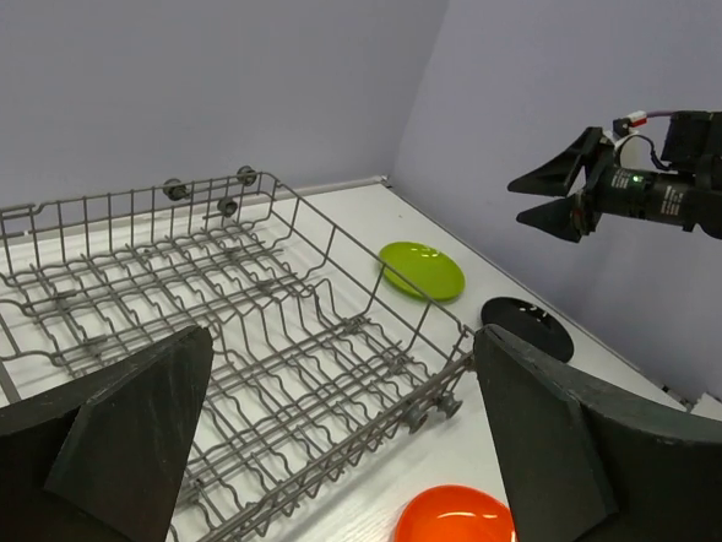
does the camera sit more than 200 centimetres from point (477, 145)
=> no
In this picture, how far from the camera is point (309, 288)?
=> 69.5 centimetres
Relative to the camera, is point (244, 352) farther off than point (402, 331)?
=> no
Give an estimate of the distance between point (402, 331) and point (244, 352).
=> 22.5 centimetres
